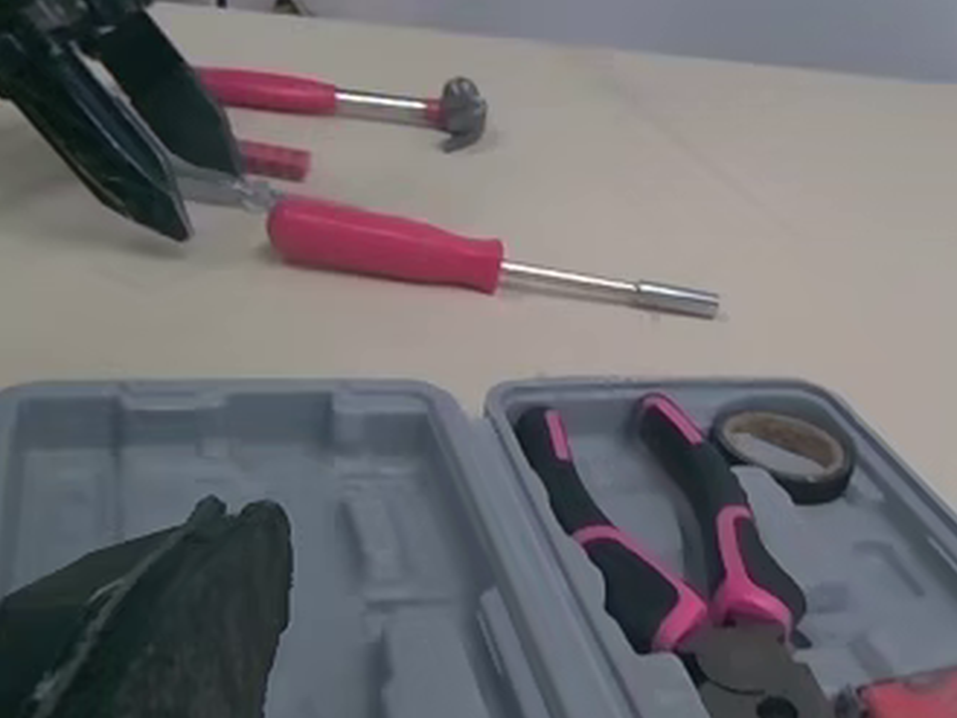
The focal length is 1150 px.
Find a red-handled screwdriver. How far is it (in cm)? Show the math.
Location: (318, 234)
Edge pixels: (270, 226), (712, 294)
Size in pixels = sqrt((712 - 270)^2 + (294 - 226)^2) = 447 px
Real size ≈ 17.0 cm
Distance = focal length * real size / size in pixels = 1150 * 17.0 / 447 = 43.7 cm
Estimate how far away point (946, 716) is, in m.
0.24
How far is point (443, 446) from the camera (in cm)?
30.8
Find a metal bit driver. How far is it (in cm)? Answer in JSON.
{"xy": [766, 702], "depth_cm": 25.0}
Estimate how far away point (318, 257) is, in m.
0.41
